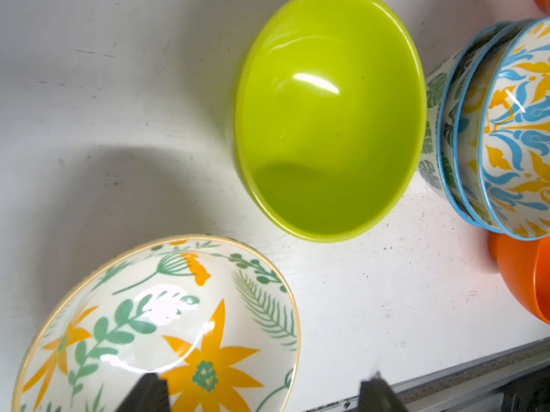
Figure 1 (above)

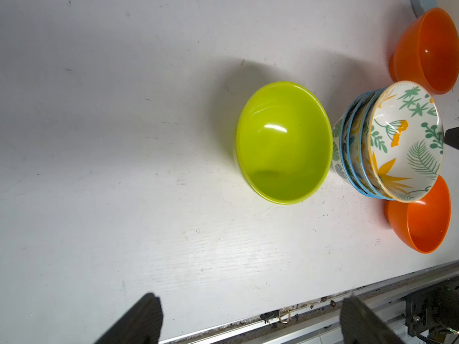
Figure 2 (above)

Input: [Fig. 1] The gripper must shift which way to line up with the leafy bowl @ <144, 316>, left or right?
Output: Left
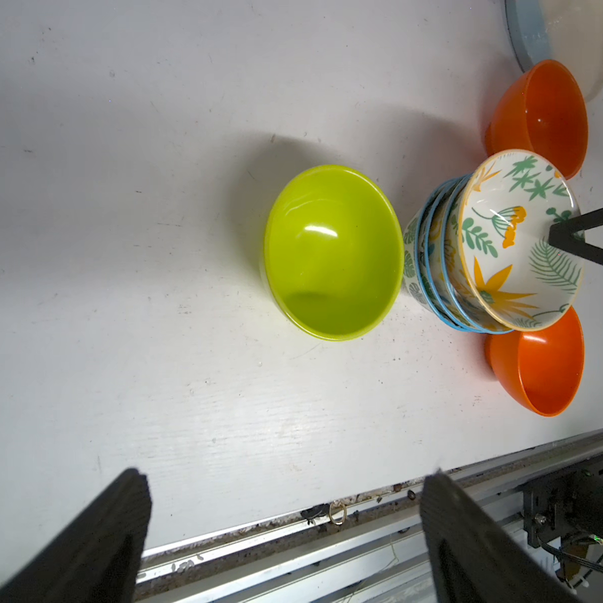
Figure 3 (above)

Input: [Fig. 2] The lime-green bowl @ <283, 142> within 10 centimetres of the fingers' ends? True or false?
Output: False
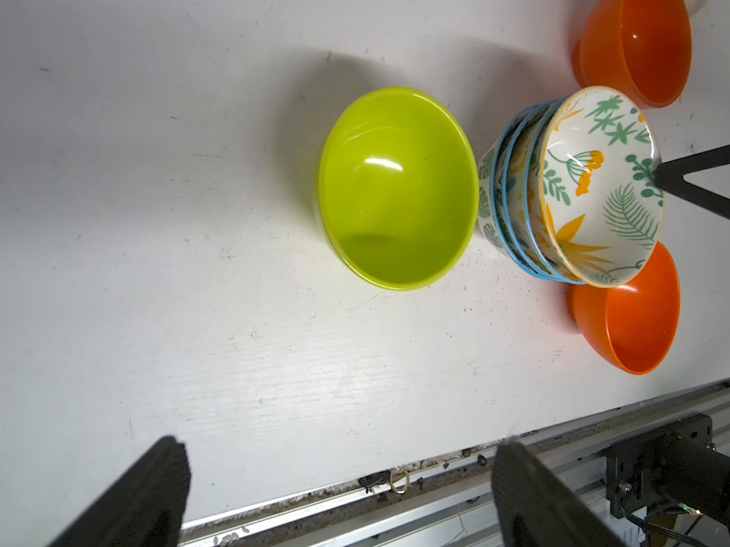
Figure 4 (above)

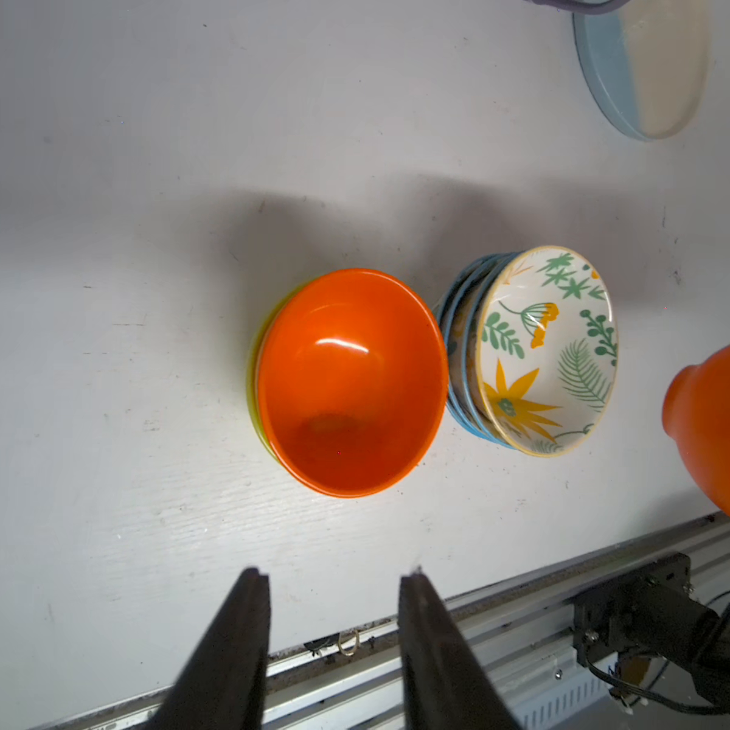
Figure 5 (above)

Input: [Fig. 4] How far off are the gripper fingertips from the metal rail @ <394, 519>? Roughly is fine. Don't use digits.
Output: Twenty-four centimetres
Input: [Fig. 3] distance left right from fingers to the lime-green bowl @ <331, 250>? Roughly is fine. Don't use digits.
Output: Right: three centimetres
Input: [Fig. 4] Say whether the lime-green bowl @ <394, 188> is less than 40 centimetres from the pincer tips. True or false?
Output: True
